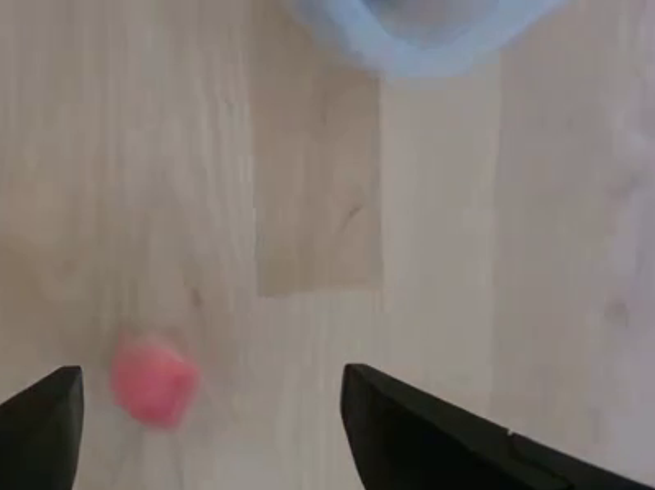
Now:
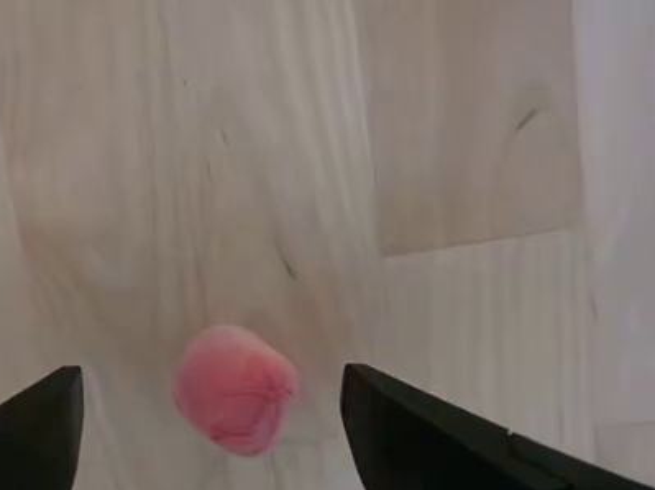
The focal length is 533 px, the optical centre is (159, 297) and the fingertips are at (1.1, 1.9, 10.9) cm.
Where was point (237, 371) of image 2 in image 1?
[160, 371]
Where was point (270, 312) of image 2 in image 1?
[181, 328]
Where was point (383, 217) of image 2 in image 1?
[261, 269]
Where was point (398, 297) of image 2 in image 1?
[267, 326]
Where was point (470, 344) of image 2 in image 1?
[310, 363]
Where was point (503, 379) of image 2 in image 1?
[329, 389]
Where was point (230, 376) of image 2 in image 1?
[156, 373]
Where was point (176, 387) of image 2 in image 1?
[112, 379]
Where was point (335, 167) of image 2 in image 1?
[232, 231]
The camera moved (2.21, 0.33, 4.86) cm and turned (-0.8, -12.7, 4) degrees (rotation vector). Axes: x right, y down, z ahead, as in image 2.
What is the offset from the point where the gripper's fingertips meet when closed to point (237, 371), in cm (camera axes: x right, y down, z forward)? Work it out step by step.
Match in image 1: (160, 371)
Lens distortion: small
With the camera's turn undone = (160, 371) rotated by (0.8, 12.7, -4) degrees = (285, 361)
Disparity in x = 285 − 237 = 48 px
Pixels from centre = 285 − 159 = 126 px
Depth = (focal length × move right − pixels from centre × move ahead) / disparity = (533 × 2.21 − 126 × 4.86) / 48 = (1177.93 − 612.36) / 48 = 565.57 / 48 = 11.8 cm
Right of the camera = (x − centre x) × depth / focal length = (237 − 159) × 11.8 / 533 = 1.7 cm
Down from the camera = (y − centre y) × depth / focal length = (371 − 297) × 11.8 / 533 = 1.6 cm
Offset = (right, down, depth) − fingertips = (1.7, 1.6, 11.8) − (1.1, 1.9, 10.9) = (0.6, -0.3, 0.9) cm
Between the fingers? maybe
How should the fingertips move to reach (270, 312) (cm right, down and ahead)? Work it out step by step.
Match in image 1: (181, 328)
Lens distortion: small
With the camera's turn undone = (181, 328) rotated by (0.8, 12.7, -4) degrees = (304, 316)
Disparity in x = 304 − 270 = 34 px
Pixels from centre = 304 − 159 = 145 px
Depth = (focal length × move right − pixels from centre × move ahead) / disparity = (533 × 2.21 − 145 × 4.86) / 34 = (1177.93 − 704.7) / 34 = 473.23 / 34 = 13.9 cm
Right of the camera = (x − centre x) × depth / focal length = (270 − 159) × 13.9 / 533 = 2.9 cm
Down from the camera = (y − centre y) × depth / focal length = (312 − 297) × 13.9 / 533 = 0.4 cm
Offset = (right, down, depth) − fingertips = (2.9, 0.4, 13.9) − (1.1, 1.9, 10.9) = (1.8, -1.5, 3.0) cm
Between the fingers? no
